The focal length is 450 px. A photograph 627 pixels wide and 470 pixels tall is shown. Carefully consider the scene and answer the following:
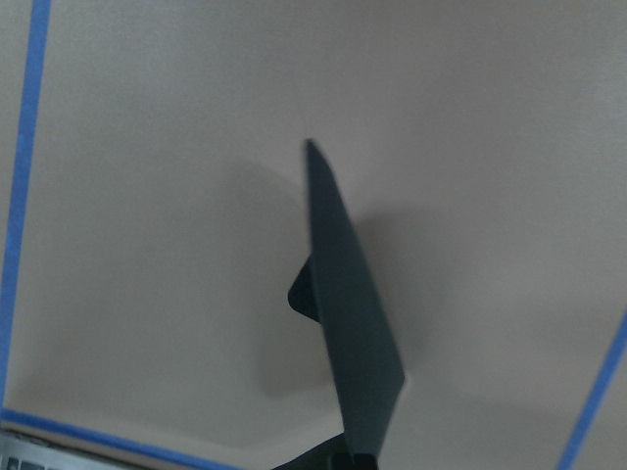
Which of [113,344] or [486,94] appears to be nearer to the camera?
[486,94]

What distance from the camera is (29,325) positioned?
279mm

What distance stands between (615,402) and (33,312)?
0.36m

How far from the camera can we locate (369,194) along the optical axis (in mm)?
255

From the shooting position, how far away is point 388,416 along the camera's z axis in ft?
0.70

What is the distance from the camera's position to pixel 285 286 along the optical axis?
0.27m

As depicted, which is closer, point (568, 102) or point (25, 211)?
point (568, 102)

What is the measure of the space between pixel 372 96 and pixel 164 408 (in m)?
0.23

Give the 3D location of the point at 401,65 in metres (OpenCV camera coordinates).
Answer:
(0.047, -0.090, 0.241)

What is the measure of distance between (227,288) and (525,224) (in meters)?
0.18

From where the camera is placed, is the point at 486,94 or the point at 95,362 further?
the point at 95,362

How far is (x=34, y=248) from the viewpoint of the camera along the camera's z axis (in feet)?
0.89

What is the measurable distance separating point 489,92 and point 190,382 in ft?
0.80

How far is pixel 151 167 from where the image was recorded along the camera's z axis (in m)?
0.26

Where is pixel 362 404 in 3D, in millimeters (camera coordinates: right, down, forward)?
(21, 74, 194)

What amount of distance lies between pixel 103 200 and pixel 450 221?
200 mm

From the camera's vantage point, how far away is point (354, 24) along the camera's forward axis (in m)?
0.24

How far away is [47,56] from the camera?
253mm

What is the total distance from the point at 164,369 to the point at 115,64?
7.19 inches

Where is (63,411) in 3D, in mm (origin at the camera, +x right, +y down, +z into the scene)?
(-160, 114, 288)

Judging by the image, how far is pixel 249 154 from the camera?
25.5 cm
